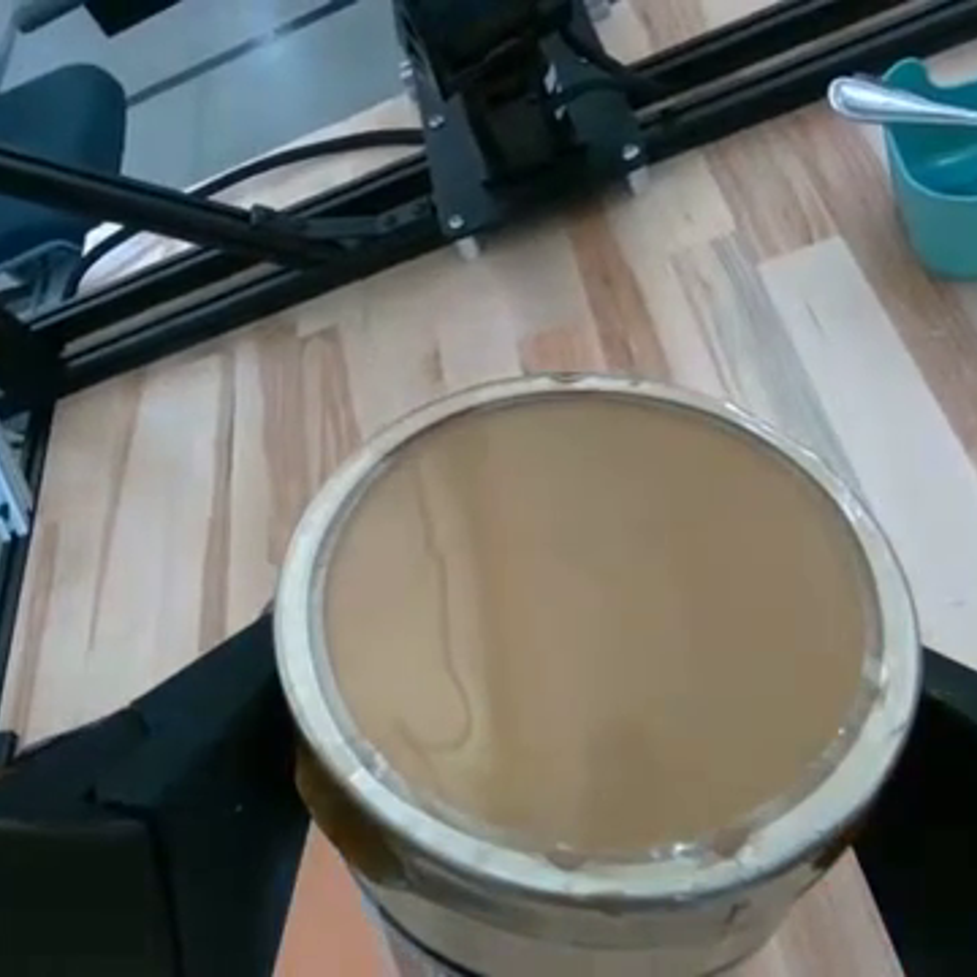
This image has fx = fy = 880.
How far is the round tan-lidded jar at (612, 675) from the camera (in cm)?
7.8
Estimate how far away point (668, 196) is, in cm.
50.1
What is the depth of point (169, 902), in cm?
6.2
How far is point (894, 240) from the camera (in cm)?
43.1
